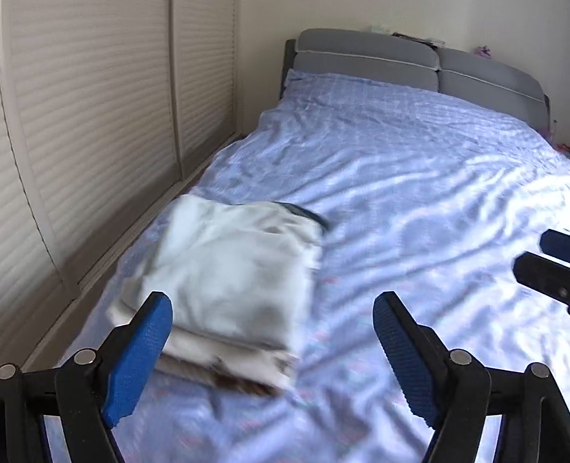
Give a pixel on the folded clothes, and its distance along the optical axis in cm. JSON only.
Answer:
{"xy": [236, 270], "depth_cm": 28.7}

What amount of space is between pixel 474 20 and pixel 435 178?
1860mm

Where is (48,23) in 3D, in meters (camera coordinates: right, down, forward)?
(-0.657, -0.573, 0.507)

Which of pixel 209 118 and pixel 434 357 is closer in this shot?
pixel 434 357

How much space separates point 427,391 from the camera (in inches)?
2.71

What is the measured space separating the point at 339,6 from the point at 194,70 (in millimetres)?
1106

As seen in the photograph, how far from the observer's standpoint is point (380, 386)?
28.6cm

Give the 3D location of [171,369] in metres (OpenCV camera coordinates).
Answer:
(-0.112, 0.141, 0.271)

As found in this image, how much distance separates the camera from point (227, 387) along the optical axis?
10.79 inches

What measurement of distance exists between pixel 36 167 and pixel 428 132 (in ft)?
4.382

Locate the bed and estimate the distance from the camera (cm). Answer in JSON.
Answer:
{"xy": [426, 185], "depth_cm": 64.9}

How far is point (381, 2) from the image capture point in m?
1.575

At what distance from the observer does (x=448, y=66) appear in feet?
5.012

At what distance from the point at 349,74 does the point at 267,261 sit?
164.2cm

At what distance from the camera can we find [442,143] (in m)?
0.938

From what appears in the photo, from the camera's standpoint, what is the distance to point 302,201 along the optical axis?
1.862 feet

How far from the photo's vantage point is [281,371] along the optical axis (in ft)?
0.815

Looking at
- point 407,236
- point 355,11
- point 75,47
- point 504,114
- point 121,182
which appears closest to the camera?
point 407,236

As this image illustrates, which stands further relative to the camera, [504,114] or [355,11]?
[355,11]
